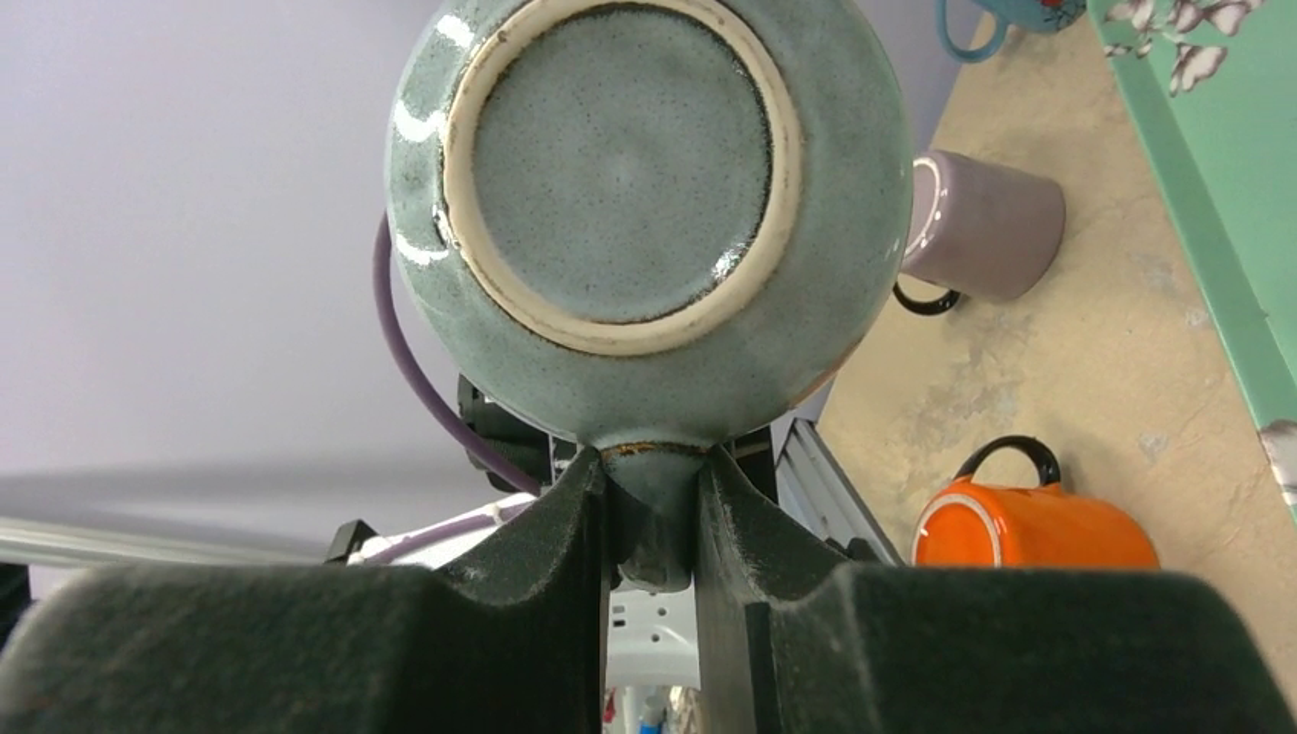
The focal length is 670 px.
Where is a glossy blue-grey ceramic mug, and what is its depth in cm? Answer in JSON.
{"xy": [650, 146], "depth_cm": 9.3}
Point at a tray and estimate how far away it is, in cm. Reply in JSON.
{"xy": [1199, 54], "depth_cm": 34.8}
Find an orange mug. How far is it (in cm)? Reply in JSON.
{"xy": [988, 526], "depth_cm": 31.9}
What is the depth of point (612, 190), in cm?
9.4
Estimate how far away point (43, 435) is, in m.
0.662
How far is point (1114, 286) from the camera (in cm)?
37.5
